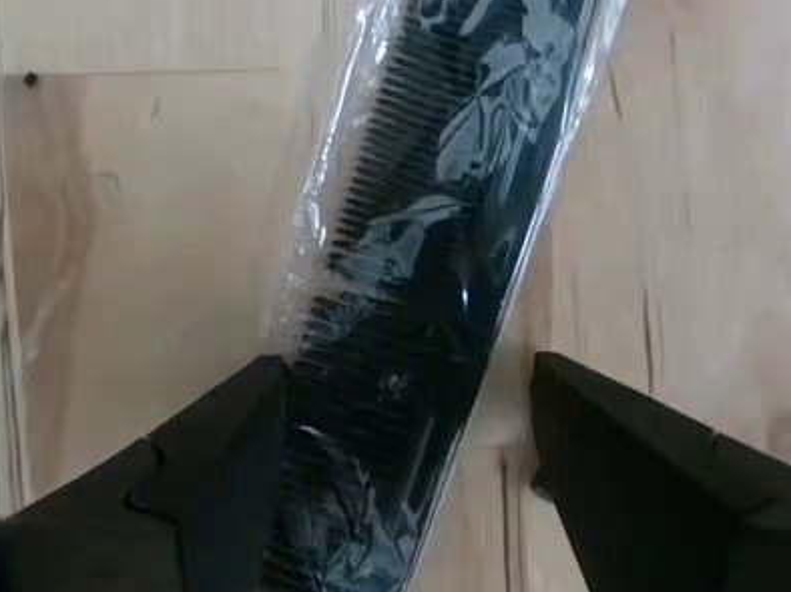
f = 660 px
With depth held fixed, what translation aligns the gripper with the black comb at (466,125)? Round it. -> 1 centimeter right / 4 centimeters up
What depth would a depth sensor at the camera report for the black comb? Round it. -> 9 centimeters
